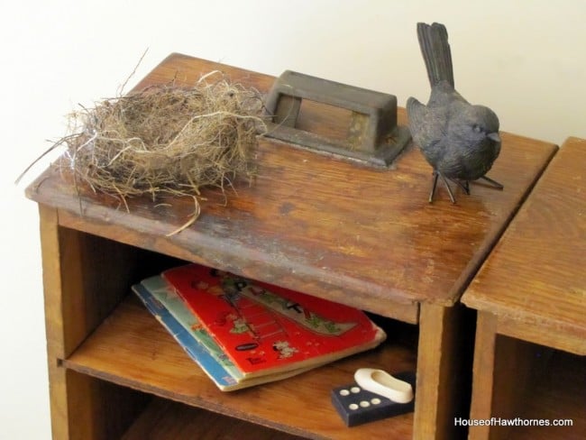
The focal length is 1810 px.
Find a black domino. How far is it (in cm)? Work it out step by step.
Position in the image: (369, 403)
Edges: (334, 407), (414, 399)
Apparent size = sqrt((414 - 334)^2 + (407 - 399)^2) = 80 px
True size: about 5.0 cm
Depth = focal length * true size / apparent size = 1810 * 5.0 / 80 = 113.1 cm
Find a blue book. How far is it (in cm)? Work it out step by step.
Position in the image: (197, 337)
Edges: (134, 285), (257, 384)
Apparent size = sqrt((257 - 134)^2 + (384 - 285)^2) = 158 px
True size: about 10.4 cm
Depth = focal length * true size / apparent size = 1810 * 10.4 / 158 = 119.1 cm
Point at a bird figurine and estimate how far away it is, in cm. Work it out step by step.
Position in the image: (450, 120)
Edges: (423, 22), (468, 192)
Apparent size = sqrt((468 - 423)^2 + (192 - 22)^2) = 176 px
True size: about 10.8 cm
Depth = focal length * true size / apparent size = 1810 * 10.8 / 176 = 111.1 cm
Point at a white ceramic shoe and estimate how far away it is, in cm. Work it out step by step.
Position in the image: (384, 384)
Edges: (355, 372), (412, 397)
Apparent size = sqrt((412 - 355)^2 + (397 - 372)^2) = 62 px
True size: about 3.9 cm
Depth = focal length * true size / apparent size = 1810 * 3.9 / 62 = 113.9 cm
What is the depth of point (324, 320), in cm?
121.4
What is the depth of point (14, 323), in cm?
155.3
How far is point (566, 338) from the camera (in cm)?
102.6
